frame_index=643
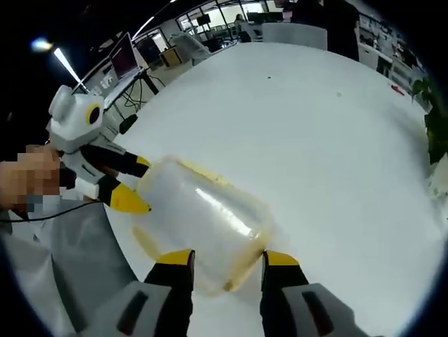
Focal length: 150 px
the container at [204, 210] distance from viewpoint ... 218 mm
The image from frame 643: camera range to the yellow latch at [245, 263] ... 169 mm
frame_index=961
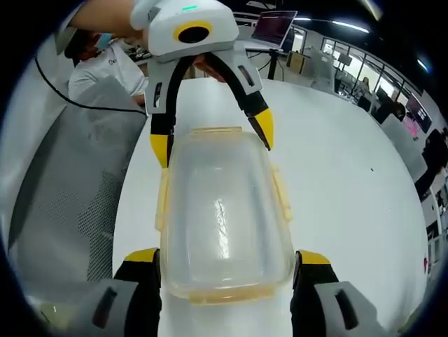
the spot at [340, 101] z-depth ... 521 mm
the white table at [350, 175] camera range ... 239 mm
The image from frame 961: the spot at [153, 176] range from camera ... 222 mm
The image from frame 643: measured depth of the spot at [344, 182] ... 172 mm
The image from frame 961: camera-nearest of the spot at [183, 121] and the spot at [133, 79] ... the spot at [183, 121]
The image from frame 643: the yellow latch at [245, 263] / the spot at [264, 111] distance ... 287 mm
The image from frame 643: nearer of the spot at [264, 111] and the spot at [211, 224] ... the spot at [211, 224]
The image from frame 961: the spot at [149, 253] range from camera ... 86 mm
